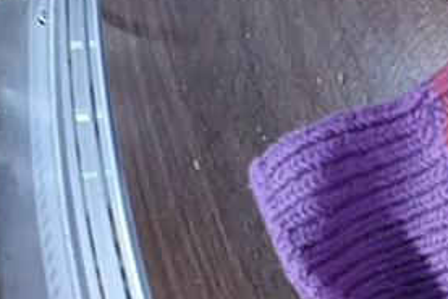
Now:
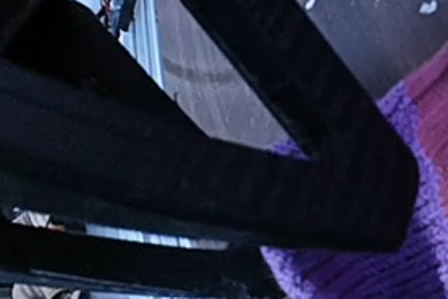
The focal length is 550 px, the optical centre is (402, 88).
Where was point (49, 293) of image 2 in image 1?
out of view
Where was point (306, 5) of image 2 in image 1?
out of view
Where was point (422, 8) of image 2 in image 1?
out of view
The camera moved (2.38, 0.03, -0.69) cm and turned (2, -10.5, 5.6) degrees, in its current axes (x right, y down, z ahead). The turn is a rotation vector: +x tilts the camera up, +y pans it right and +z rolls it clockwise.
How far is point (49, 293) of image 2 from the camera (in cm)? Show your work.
Match in image 1: out of view, so can't triangulate
Depth by eye: about 48.5 cm
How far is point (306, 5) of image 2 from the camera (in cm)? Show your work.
Match in image 1: out of view, so can't triangulate
Depth by eye: about 15.1 cm
